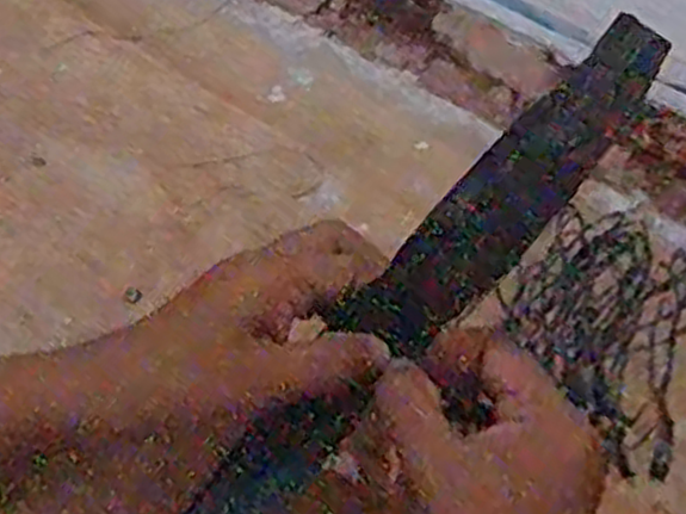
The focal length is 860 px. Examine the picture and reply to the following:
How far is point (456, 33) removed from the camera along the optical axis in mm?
488

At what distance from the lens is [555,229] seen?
45.6 cm

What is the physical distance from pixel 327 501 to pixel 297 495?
12 mm

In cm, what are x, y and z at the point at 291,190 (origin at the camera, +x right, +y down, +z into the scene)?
(-2.7, -3.5, 44.0)

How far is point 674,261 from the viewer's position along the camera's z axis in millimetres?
465

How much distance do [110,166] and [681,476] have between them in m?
0.30

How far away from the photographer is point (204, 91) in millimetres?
459

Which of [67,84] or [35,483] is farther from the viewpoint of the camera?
[67,84]

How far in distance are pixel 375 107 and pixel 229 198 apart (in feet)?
0.33

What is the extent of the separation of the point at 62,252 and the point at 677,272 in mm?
304

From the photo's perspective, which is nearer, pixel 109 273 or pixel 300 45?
pixel 109 273

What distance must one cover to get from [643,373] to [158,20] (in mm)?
309

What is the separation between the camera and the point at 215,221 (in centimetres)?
42.4

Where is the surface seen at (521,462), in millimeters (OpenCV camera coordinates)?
(73, 84, 399)

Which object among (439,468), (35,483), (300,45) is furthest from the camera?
(300,45)

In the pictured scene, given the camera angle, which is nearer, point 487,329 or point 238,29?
point 487,329

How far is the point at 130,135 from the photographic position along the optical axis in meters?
0.44

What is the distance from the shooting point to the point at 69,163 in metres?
0.42

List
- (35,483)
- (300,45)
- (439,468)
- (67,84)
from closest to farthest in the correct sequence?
(35,483), (439,468), (67,84), (300,45)

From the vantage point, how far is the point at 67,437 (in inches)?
14.13

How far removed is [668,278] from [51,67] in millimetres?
338

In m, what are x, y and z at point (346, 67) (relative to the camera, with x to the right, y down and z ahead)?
(0.002, -0.109, 0.486)

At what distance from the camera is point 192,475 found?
36.7 cm
